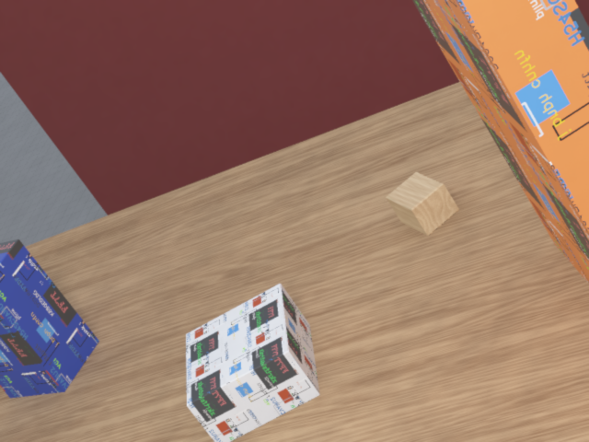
In this picture, how far from the camera is the box seen at <250, 366>? No need to be exact. Answer in a sentence.
Answer:
I'd estimate 1.16m.
What's the camera depth reading for point <418, 46>? No need to be exact. Answer in a sentence.
Answer:
That's 1.72m.
depth from camera for point <512, 160>
No need to be exact. Tell me briefly.
Answer:
Depth: 1.09m.
checking depth order, the block seen at <422, 203> or point <522, 167> nearer the camera? Answer in a sentence.
Answer:
It looks like point <522, 167> is nearer.
Point <157, 121> and point <545, 223>: which of them is farther from the lens? Answer in a sentence.
Answer:
Point <157, 121> is the farther one.
Find the distance between point <560, 196> and the camera. No need to be exact. Tell me briefly.
Answer:
Depth: 0.95m.
